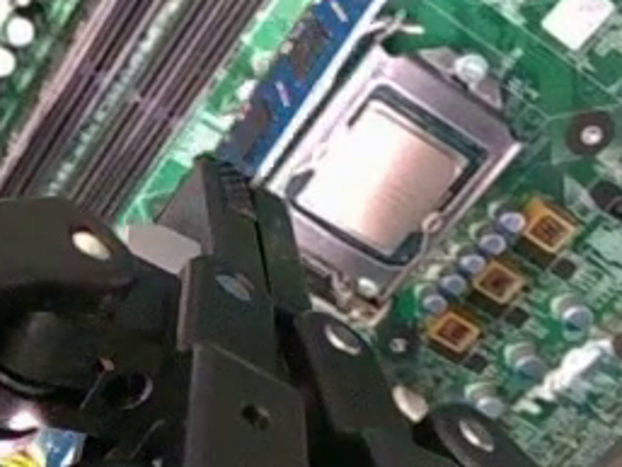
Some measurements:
* **point (206, 189) depth (millimeters):** 157
* **point (61, 429) depth from viewpoint (millimeters):** 109
* **distance camera to point (158, 373) (millimeters):** 109
* **point (78, 216) compared to point (611, 192), nearer:** point (78, 216)
